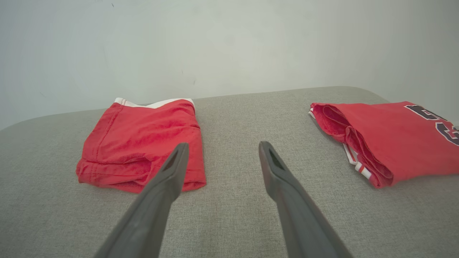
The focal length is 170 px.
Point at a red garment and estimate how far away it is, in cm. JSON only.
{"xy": [137, 133], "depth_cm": 24.4}
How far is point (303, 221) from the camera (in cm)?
6.2
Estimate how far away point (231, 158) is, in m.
0.25
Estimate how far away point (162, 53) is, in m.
0.56
